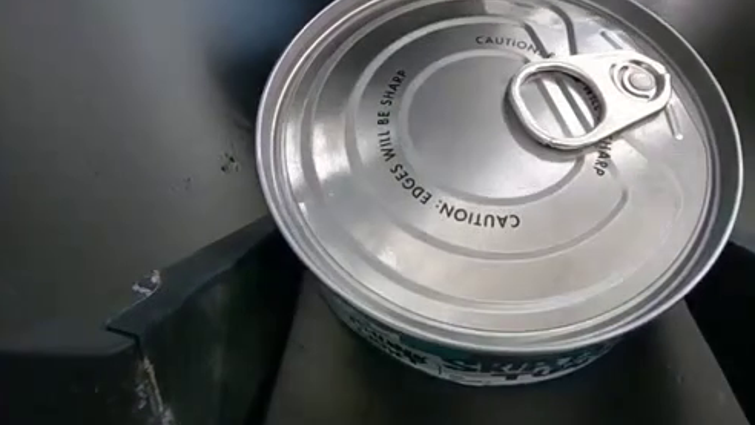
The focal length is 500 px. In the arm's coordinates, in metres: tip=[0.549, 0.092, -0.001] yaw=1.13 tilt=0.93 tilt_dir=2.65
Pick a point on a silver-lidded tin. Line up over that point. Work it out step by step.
Silver-lidded tin: pixel (501, 240)
Spot straight below the gripper: (499, 238)
Offset right in the image: about -0.005 m
Offset up in the image: about -0.012 m
Image right, in the arm's axes = (cos(yaw), sin(yaw)) = (cos(1.13), sin(1.13)) = (0.427, 0.904)
Image up, in the arm's axes = (-sin(yaw), cos(yaw)) = (-0.904, 0.427)
Move = offset right * image right + offset up * image up = -0.005 * (0.427, 0.904) + (-0.012) * (-0.904, 0.427) = (0.009, -0.010) m
Goal = tip + move = (0.549, 0.092) + (0.009, -0.010) = (0.558, 0.082) m
Distance to move = sqrt(0.009^2 + (-0.010)^2) = 0.013 m
Lined up before moving (within 0.02 m)? 0.013 < 0.02, so yes
